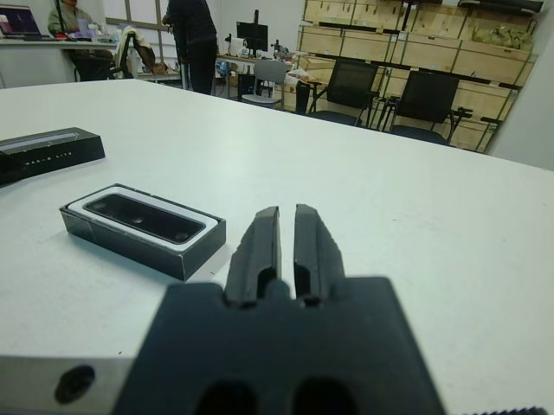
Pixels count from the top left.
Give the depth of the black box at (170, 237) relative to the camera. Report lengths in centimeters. roughly 16.6 cm
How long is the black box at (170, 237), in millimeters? roughly 109 mm
